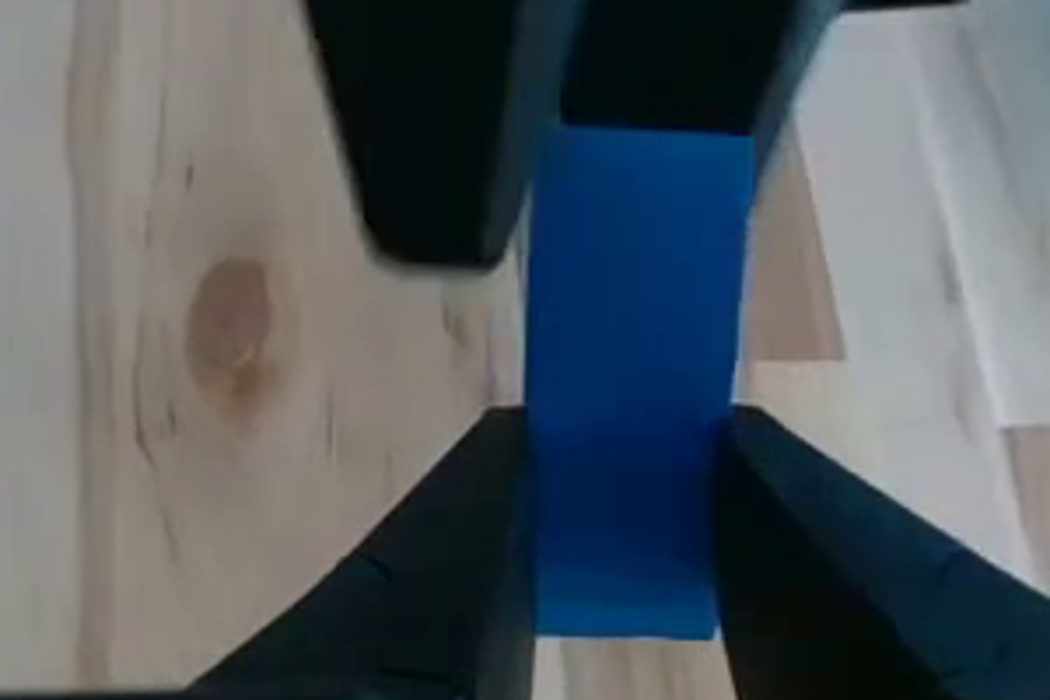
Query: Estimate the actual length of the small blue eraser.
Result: Approximately 4.5 centimetres.
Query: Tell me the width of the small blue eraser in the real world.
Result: That'd be about 1.8 centimetres.
